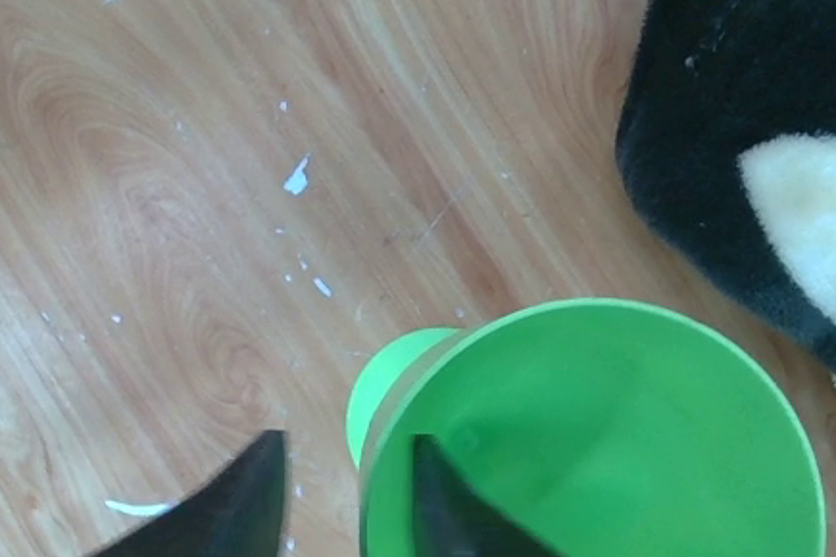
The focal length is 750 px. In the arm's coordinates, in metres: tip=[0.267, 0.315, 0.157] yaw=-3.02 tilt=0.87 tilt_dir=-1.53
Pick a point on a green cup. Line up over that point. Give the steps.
Green cup: at (612, 425)
Where the gripper would land: (346, 452)
Offset right in the picture ~ 0.056 m
Offset up in the picture ~ 0.005 m
Picture right, in the arm's axes = (cos(yaw), sin(yaw)) = (cos(-3.02), sin(-3.02)) = (-0.993, -0.121)
Picture up, in the arm's axes = (-sin(yaw), cos(yaw)) = (0.121, -0.993)
Move = offset right * picture right + offset up * picture up = 0.056 * (-0.993, -0.121) + 0.005 * (0.121, -0.993) = (-0.055, -0.012) m
Goal = tip + move = (0.267, 0.315) + (-0.055, -0.012) = (0.212, 0.303) m
Length of the move = sqrt((-0.055)**2 + (-0.012)**2) = 0.056 m
Lined up already (within 0.02 m)? 0.056 >= 0.02, so no
